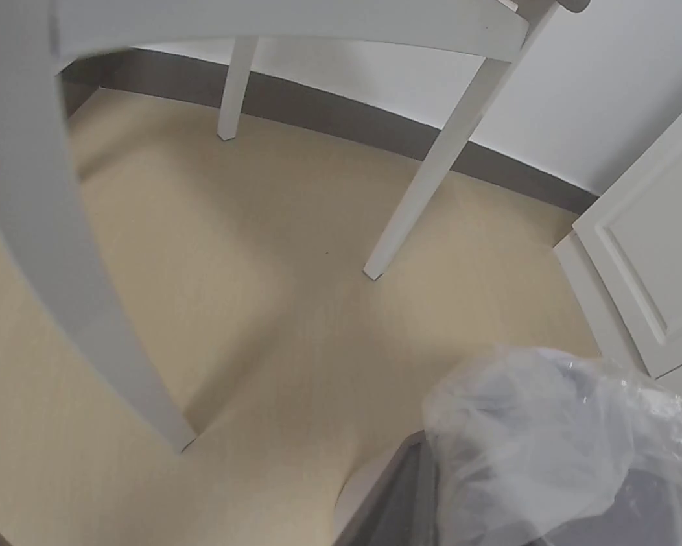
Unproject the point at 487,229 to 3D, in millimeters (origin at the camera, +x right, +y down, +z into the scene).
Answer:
(318, -96, 685)

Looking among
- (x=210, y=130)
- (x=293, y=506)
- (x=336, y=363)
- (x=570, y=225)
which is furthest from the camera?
(x=570, y=225)

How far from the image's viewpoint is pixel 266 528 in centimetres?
28.8

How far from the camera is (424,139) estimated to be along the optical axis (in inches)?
28.11

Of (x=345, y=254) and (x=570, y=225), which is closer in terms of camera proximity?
(x=345, y=254)

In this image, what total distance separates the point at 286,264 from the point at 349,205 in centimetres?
17.7

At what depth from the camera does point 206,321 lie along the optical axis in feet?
1.32

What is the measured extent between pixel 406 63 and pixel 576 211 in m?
0.74

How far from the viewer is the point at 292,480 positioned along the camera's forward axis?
0.32 m

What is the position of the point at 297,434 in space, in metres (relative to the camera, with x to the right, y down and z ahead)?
(-0.053, 0.173, 0.353)

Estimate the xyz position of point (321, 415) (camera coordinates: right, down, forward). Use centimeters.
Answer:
(-2.6, 16.0, 37.2)

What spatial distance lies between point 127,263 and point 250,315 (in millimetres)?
173

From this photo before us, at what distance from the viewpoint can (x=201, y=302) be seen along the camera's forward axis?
413 millimetres

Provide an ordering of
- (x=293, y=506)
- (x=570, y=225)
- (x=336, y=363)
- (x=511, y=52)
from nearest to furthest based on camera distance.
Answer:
(x=511, y=52) < (x=293, y=506) < (x=336, y=363) < (x=570, y=225)

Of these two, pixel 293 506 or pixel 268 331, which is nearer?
pixel 293 506

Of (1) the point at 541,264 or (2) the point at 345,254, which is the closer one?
(2) the point at 345,254

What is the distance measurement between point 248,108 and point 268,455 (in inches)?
23.90

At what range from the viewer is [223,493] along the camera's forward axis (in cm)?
29.9

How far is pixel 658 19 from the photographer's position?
390mm

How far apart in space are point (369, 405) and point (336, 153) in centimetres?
49.0

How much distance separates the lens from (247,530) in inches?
11.16

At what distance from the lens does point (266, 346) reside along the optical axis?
0.40m

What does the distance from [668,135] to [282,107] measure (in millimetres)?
780
